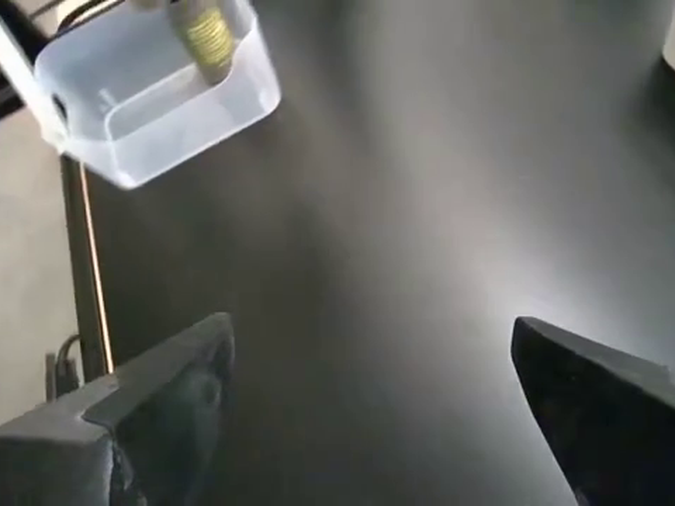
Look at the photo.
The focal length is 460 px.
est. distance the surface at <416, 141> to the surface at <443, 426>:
220 millimeters.
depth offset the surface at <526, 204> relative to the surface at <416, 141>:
-49 millimeters.
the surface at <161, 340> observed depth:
352 millimeters.
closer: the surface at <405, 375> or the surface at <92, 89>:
The surface at <405, 375>.
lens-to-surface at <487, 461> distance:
260 millimeters.
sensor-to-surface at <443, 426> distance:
274 millimeters.
